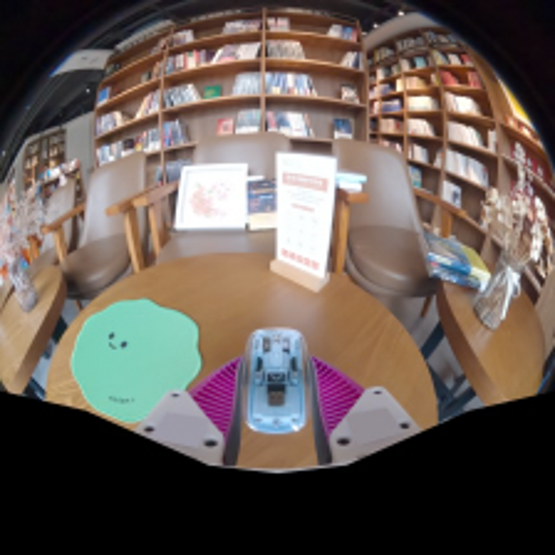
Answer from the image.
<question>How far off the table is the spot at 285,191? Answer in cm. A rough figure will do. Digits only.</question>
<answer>15</answer>
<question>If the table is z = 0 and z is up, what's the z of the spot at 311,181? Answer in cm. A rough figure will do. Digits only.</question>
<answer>18</answer>
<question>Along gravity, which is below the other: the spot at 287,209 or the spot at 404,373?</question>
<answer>spot at 404,373</answer>
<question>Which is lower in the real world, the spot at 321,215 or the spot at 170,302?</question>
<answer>spot at 170,302</answer>
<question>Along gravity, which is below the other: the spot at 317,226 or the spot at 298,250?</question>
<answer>spot at 298,250</answer>
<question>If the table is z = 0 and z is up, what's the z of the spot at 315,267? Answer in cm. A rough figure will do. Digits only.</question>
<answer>4</answer>
